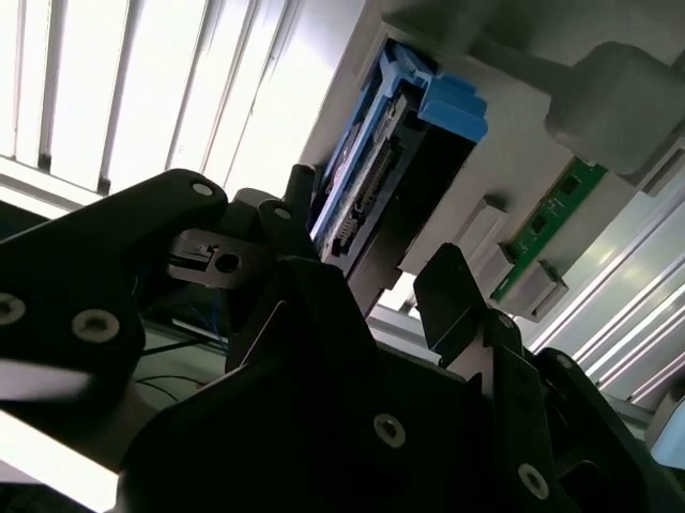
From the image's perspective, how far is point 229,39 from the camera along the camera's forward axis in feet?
0.786

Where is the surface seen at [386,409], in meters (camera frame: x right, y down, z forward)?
(0.007, 0.025, 0.068)

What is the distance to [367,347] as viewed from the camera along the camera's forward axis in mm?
79

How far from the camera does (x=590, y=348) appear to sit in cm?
35.5

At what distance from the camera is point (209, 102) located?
0.849 feet

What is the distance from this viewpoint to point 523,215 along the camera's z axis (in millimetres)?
283

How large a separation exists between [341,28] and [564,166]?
160mm

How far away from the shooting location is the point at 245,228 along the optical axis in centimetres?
11.2

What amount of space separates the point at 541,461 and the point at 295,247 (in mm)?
69

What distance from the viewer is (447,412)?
8.4cm

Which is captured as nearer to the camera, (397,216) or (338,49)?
(397,216)

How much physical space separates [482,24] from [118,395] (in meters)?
0.244

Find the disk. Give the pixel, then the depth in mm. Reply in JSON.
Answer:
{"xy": [369, 187], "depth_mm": 122}

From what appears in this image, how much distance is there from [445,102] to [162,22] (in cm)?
20.9

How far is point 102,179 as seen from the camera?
289 millimetres

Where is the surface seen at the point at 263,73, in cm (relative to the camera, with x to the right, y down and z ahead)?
(-4.6, -10.7, 24.9)

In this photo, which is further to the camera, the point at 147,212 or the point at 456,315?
the point at 456,315

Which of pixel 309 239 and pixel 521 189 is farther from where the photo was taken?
pixel 521 189
